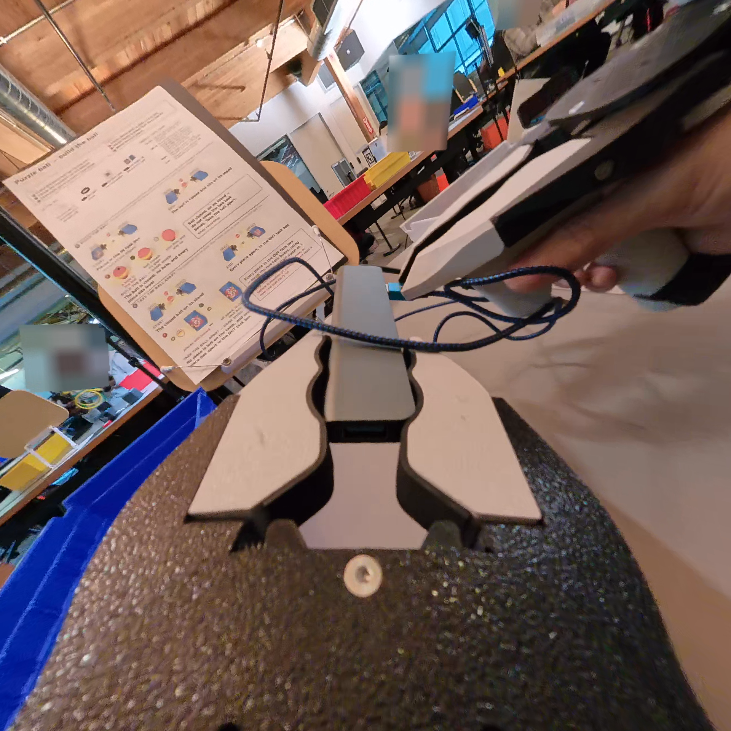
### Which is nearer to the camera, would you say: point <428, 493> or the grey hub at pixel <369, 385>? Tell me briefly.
Point <428, 493>.

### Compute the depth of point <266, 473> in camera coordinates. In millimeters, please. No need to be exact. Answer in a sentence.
It's roughly 69 mm from the lens.

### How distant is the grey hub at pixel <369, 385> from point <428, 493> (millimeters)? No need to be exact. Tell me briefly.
Somewhere around 39 mm.

